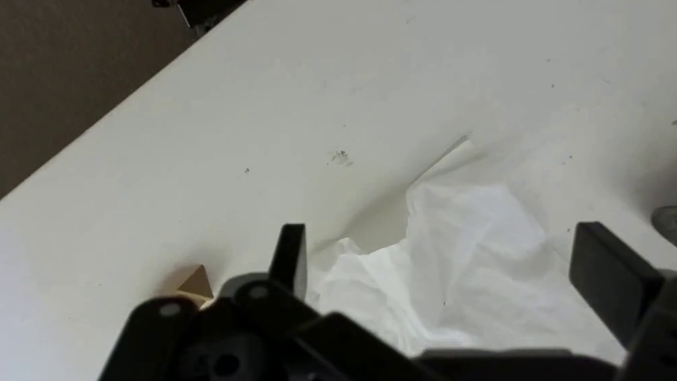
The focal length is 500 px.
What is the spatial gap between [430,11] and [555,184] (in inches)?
5.33

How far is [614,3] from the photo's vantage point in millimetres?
287

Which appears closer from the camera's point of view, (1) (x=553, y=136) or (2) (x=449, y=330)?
(1) (x=553, y=136)

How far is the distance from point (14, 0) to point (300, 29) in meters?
0.980

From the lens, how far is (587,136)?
0.308m

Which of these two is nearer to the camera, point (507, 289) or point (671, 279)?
point (671, 279)

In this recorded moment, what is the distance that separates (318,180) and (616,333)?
8.48 inches

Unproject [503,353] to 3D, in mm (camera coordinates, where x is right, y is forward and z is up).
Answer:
(32, 98, -32)

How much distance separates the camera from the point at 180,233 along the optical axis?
0.342 meters

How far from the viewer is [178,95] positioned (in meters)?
0.316

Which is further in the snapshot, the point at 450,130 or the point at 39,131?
the point at 39,131

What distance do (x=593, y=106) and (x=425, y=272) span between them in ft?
0.489

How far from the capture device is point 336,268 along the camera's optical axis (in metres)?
0.341

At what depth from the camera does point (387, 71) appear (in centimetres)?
30.5

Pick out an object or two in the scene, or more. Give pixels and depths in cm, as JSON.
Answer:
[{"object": "brown block", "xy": [194, 284], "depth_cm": 33.3}, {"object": "counter", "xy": [218, 145], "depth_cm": 32.4}]

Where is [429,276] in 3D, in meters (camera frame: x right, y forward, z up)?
(0.061, 0.337, -0.058)

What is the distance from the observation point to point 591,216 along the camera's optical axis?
1.057ft

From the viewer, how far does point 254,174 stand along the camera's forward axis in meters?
0.327
